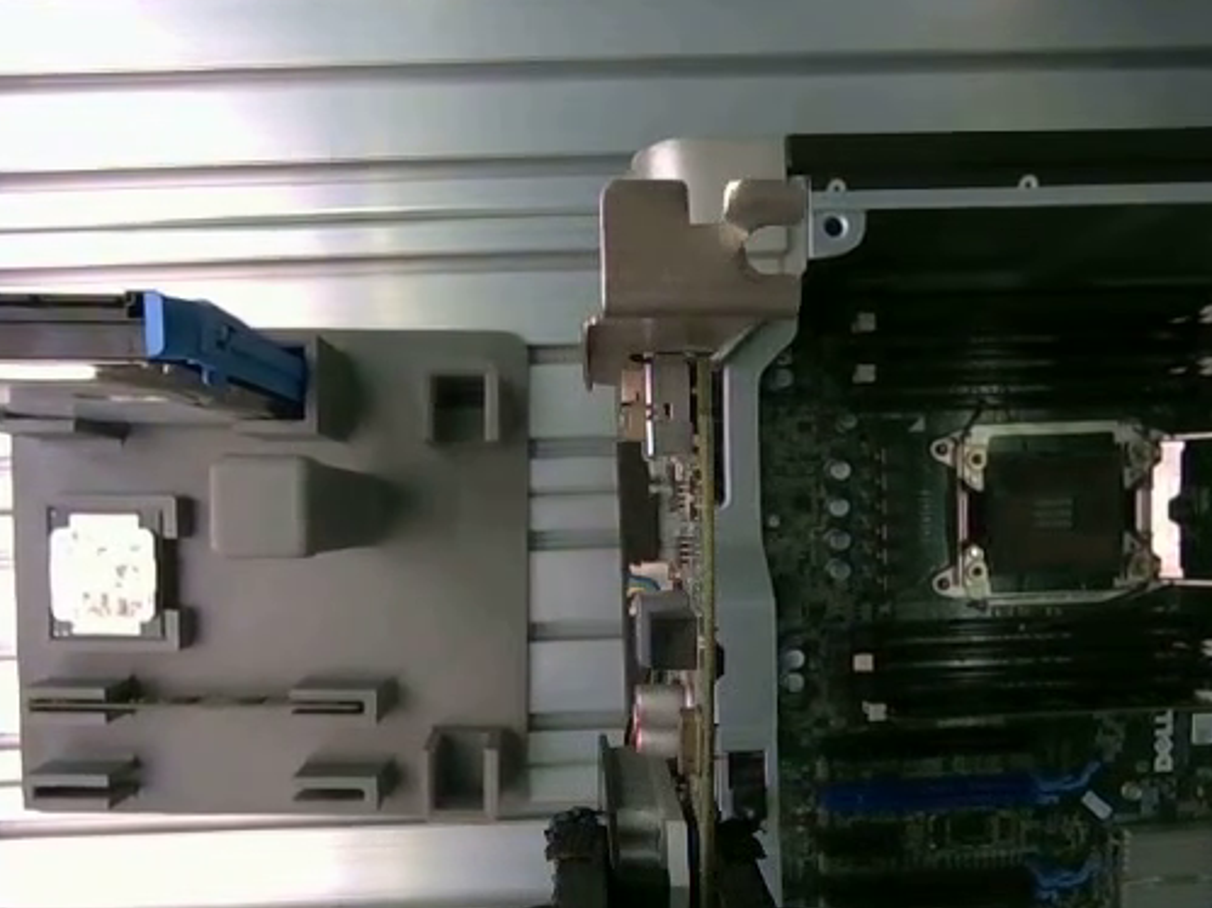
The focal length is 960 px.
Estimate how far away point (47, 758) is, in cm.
40.9
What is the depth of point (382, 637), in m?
0.411
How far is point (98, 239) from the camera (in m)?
0.406
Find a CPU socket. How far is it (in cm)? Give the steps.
Pixel: (1048, 496)
Edges: (953, 513), (1145, 513)
Apparent size = 1145 − 953 = 192 px
Real size ≈ 8.1 cm
Distance from the camera = focal length × real size / apparent size = 960 × 8.1 / 192 = 40.5 cm
